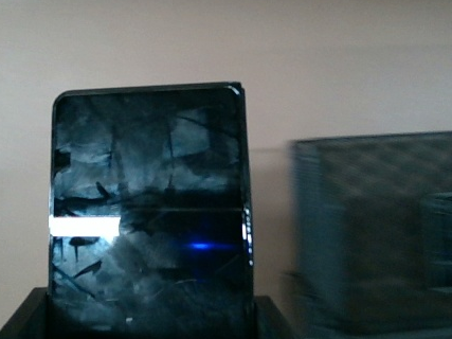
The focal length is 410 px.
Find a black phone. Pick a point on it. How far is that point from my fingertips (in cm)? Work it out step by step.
Where the fingertips would meet: at (156, 306), depth: about 16.4 cm
Black phone: at (151, 329), depth: about 14.1 cm
Ahead = object depth - fingertip depth = 14.1 - 16.4 = -2.3 cm
Right of the fingertips: about 0.0 cm
Down from the fingertips: about 0.0 cm
Total distance = sqrt(ahead^2 + right^2 + down^2) = sqrt((-2.3)^2 + 0.0^2 + 0.0^2) = 2.3 cm
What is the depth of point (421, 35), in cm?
42.6
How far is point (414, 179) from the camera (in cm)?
42.3
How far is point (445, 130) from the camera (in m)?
0.417
